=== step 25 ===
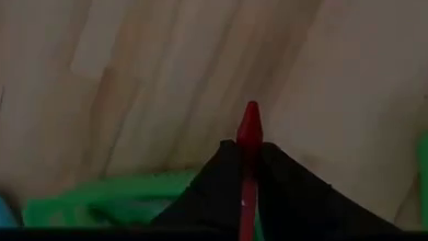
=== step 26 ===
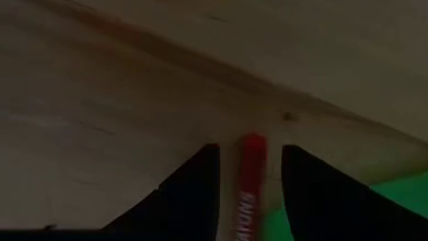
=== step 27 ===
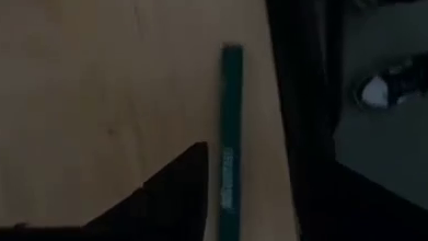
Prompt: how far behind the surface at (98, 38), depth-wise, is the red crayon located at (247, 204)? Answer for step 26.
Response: 3.6 cm

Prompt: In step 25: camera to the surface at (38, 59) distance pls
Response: 24.3 cm

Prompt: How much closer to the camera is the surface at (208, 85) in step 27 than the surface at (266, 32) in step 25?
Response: 8.8 cm

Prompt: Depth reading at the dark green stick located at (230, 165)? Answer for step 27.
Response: 14.4 cm

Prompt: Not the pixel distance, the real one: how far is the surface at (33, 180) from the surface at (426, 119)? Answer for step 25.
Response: 28.4 cm

